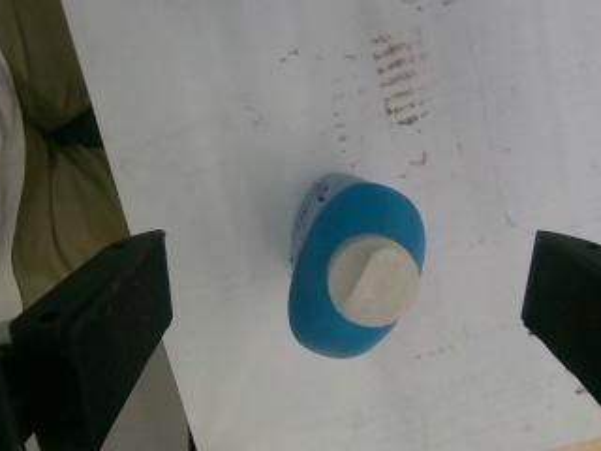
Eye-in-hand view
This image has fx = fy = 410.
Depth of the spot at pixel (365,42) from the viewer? 317 mm.
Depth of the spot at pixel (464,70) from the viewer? 320 mm.
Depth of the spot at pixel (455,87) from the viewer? 322 mm.
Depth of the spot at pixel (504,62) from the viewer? 320 mm.
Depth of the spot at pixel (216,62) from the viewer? 318 mm.
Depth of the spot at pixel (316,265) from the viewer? 166 mm.
